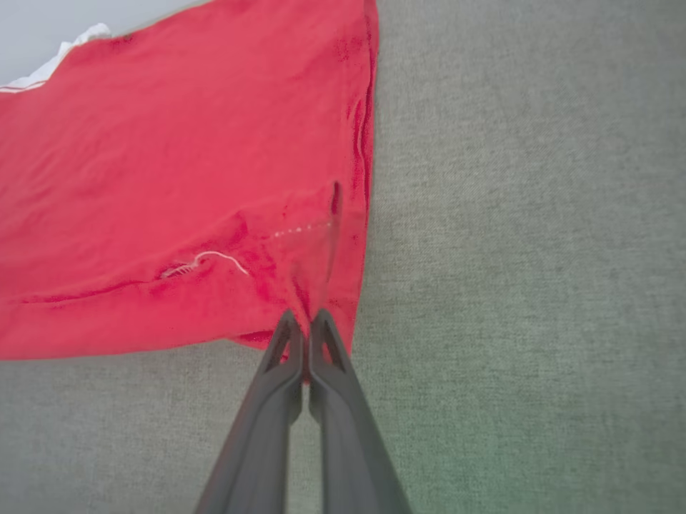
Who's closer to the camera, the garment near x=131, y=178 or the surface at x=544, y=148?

the surface at x=544, y=148

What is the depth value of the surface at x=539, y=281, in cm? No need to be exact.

about 15 centimetres

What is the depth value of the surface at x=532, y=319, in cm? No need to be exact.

about 15 centimetres

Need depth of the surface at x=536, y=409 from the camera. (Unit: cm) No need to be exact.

about 14 centimetres

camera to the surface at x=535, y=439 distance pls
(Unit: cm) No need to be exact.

about 14 centimetres

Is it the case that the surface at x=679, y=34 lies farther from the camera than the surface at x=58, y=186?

no

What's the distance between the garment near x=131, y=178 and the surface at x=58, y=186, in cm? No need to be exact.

about 7 centimetres

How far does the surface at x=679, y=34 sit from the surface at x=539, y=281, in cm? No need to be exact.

about 15 centimetres

